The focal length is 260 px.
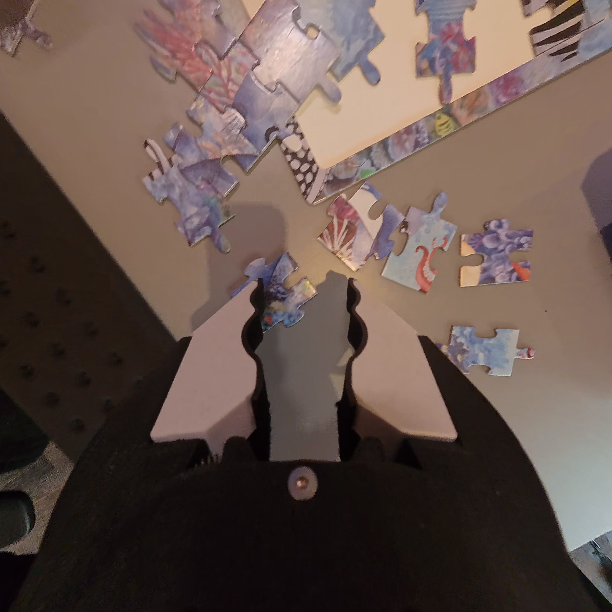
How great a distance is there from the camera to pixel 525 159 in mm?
159

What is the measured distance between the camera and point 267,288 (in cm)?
16.8

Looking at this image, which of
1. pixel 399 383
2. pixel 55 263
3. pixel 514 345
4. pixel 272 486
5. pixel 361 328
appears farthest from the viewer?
pixel 514 345

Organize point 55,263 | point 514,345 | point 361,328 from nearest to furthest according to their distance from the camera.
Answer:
point 361,328, point 55,263, point 514,345

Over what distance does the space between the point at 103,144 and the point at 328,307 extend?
0.167m

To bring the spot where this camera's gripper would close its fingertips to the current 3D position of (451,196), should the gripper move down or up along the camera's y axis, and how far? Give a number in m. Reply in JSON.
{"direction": "up", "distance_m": 0.054}

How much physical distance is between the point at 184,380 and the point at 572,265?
9.42 inches

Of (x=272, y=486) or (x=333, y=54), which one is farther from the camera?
(x=333, y=54)

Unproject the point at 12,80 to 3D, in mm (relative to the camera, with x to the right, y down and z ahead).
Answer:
(-165, -126, 144)

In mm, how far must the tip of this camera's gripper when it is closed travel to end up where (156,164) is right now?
114

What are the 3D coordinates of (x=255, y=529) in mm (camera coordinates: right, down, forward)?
(-9, 38, 43)

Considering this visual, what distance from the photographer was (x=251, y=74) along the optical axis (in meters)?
0.147

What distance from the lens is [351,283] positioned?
0.414 feet

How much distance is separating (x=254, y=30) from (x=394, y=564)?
22.5 centimetres

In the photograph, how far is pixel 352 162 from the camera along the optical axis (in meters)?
0.157

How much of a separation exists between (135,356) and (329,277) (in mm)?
128

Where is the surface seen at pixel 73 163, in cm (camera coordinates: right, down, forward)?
(-13.8, -8.5, 15.2)

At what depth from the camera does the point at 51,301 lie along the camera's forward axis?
0.146 metres

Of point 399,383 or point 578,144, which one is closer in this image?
point 399,383

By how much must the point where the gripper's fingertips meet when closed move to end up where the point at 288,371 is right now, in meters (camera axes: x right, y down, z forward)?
(-0.013, 0.060, 0.026)

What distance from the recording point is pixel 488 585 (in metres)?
0.038

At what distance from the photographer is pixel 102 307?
150mm

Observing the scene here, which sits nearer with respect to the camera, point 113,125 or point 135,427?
point 135,427

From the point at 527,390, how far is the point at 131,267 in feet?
0.936

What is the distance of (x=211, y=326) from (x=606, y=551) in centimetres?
202.0

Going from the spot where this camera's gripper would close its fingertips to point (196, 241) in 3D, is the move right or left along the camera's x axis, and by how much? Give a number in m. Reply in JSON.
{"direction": "left", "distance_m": 0.070}

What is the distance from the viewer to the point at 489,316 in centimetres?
17.6
